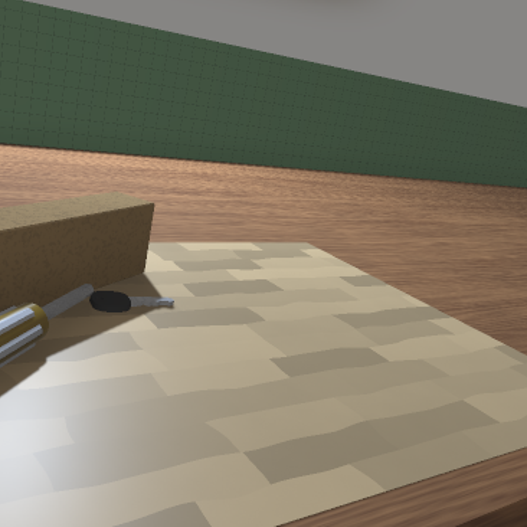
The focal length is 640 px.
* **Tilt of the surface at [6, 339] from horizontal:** 53 degrees
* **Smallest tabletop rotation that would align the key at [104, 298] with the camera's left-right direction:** 27 degrees
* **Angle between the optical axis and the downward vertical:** 73 degrees
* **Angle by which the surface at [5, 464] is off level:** 0 degrees
